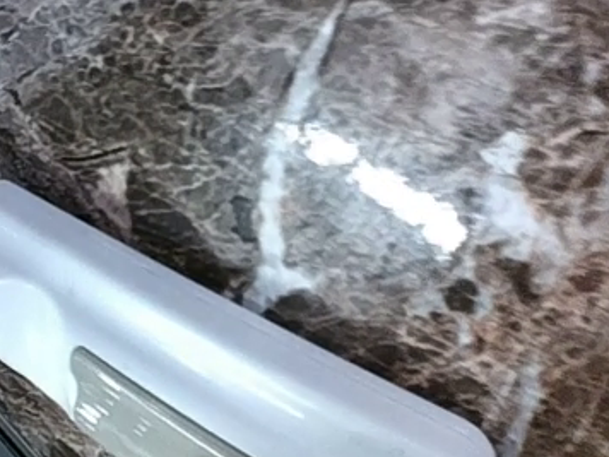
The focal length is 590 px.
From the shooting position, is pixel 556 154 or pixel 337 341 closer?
pixel 556 154

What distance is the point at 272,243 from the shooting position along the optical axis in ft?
0.332

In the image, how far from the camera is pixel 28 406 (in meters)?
0.175

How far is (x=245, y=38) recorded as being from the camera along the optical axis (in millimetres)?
90

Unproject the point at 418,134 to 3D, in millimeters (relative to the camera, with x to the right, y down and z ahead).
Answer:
(16, -13, 82)

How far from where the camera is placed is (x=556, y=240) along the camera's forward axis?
77 mm

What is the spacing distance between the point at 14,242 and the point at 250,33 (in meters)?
0.067

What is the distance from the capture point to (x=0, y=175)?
138mm

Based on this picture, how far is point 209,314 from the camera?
99 mm

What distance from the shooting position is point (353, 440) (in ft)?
0.282

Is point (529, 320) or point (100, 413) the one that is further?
point (100, 413)

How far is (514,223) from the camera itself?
7.9cm

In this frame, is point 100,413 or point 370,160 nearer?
point 370,160

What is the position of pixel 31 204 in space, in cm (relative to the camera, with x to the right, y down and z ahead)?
(-6.0, -0.5, 11.9)

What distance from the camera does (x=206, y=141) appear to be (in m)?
0.101

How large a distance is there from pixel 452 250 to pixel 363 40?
0.108 feet

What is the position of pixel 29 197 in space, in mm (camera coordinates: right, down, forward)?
(-61, -7, 121)

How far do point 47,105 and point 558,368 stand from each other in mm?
113

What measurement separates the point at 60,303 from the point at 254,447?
0.156 feet

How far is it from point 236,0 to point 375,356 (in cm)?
6.3

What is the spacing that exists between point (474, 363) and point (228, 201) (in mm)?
50
